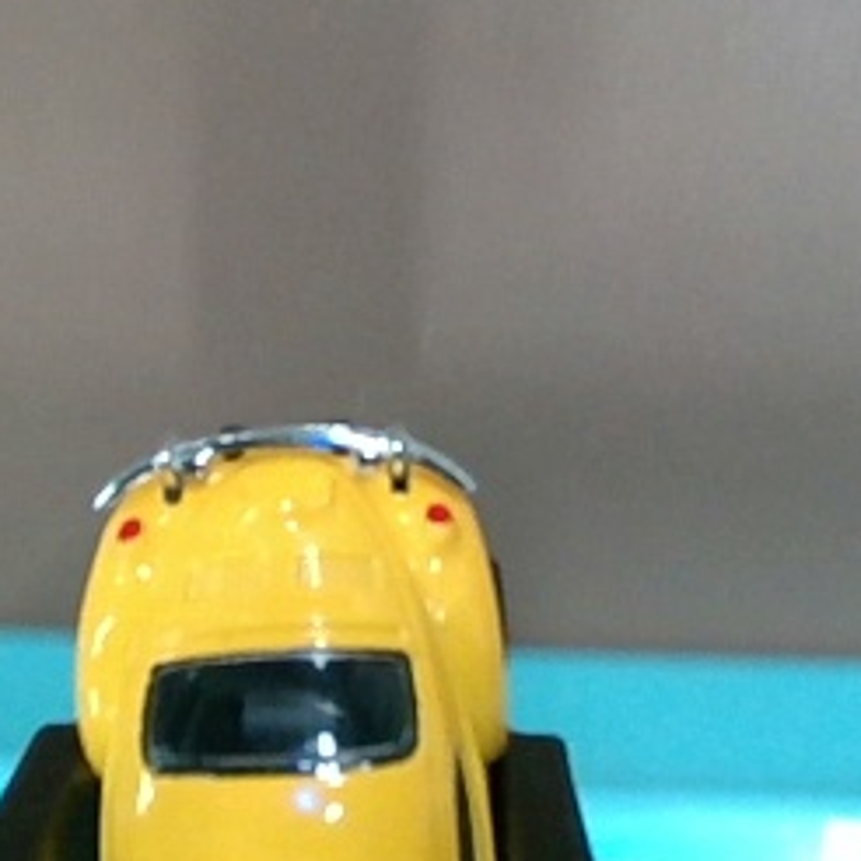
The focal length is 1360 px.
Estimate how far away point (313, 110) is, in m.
0.293
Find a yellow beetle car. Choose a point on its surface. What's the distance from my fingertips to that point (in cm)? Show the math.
Where the fingertips would meet: at (307, 810), depth ≈ 16.4 cm
Yellow beetle car: at (292, 820), depth ≈ 12.9 cm
Forward = object depth - fingertip depth = 12.9 - 16.4 = -3.5 cm
Right of the fingertips ≈ 0.1 cm
Down from the fingertips ≈ -1.2 cm
Straight-line distance = √(forward² + right² + down²) = √((-3.5)² + 0.1² + (-1.2)²) = 3.7 cm
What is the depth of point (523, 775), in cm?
14.3
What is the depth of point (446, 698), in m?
0.138
